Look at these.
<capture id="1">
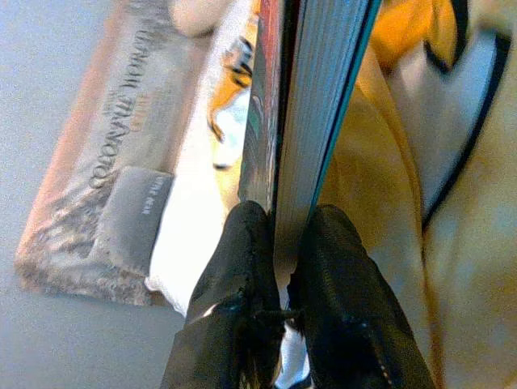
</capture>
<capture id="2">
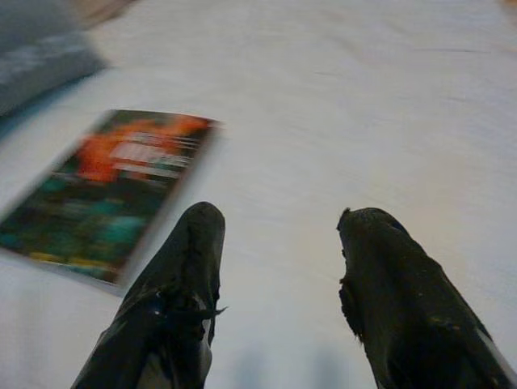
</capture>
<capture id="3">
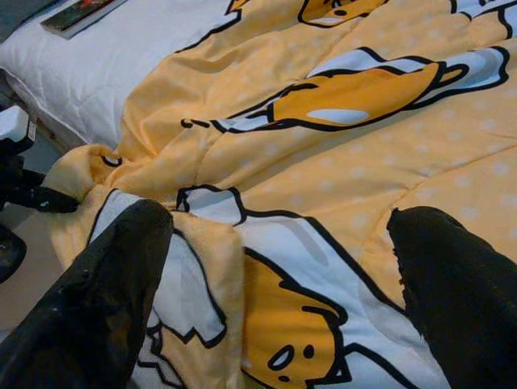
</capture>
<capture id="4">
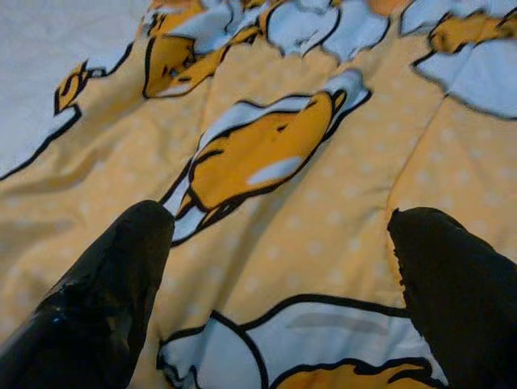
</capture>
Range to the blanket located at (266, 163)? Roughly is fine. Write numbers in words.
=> Twenty-eight centimetres
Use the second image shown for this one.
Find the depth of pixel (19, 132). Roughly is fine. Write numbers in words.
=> Thirty-nine centimetres
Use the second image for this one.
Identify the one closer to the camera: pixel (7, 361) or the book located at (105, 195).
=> Pixel (7, 361)
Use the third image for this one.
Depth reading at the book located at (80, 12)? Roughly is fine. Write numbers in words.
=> Seventy-four centimetres
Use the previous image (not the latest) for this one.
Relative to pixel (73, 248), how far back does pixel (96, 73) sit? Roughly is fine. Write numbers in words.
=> Twenty centimetres
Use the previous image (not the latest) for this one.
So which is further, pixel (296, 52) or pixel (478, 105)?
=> Pixel (296, 52)
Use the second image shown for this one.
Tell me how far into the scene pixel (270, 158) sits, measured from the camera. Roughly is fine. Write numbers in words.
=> Thirty-six centimetres
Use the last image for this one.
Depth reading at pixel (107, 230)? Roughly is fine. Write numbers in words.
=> Eight centimetres
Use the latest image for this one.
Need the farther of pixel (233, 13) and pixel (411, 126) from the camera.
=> Pixel (233, 13)
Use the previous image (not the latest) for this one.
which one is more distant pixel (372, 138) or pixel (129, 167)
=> Pixel (129, 167)
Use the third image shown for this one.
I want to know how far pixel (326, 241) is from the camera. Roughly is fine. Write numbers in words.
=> Twenty-three centimetres
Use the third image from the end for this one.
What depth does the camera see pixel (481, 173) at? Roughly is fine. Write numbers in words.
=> Thirty-five centimetres
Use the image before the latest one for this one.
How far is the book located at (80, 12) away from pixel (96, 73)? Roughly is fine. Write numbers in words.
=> Thirty-one centimetres
